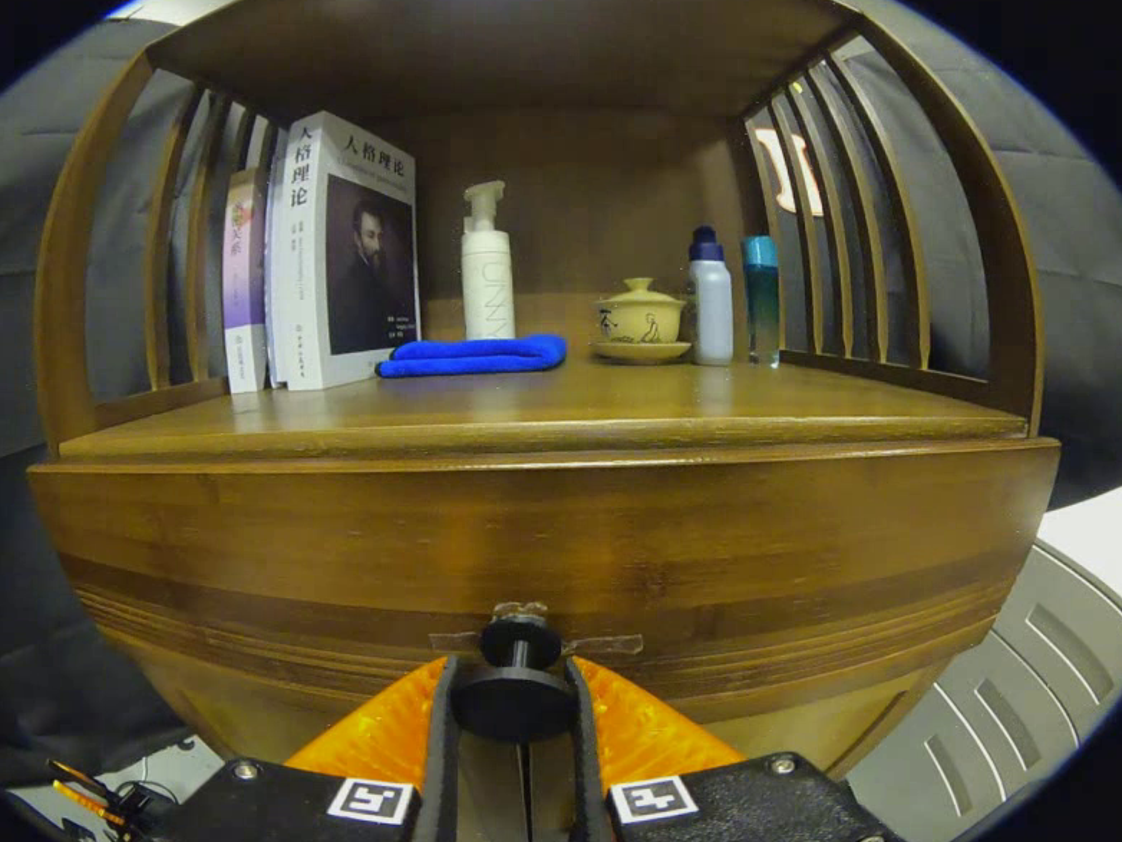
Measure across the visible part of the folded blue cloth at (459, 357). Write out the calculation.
Real size ~ 14.2 cm
Edge pixels: (381, 361), (566, 352)
Size in the image = sqrt((566 - 381)**2 + (361 - 352)**2) = 185 px
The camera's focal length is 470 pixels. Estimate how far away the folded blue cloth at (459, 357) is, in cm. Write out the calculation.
Depth = focal length * real size / size in the image = 470 * 14.2 / 185 = 36.1 cm
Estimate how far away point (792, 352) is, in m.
0.391
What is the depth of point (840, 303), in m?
0.304
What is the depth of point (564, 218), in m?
0.440
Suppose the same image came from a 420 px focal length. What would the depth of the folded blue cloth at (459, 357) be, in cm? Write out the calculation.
Depth = focal length * real size / size in the image = 420 * 14.2 / 185 = 32.2 cm
